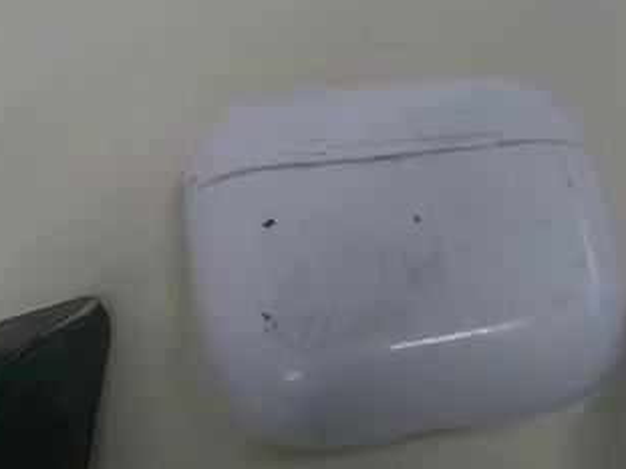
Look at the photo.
- From this photo, how wide is the white earbud case?
[A] 34 mm [B] 49 mm [C] 23 mm
- [B] 49 mm
